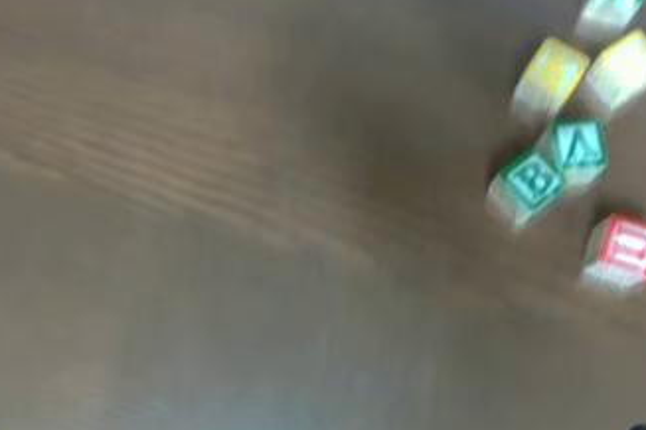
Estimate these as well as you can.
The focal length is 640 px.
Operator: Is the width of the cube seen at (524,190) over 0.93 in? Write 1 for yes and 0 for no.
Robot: 1
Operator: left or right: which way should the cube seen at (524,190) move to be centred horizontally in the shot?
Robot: Left.
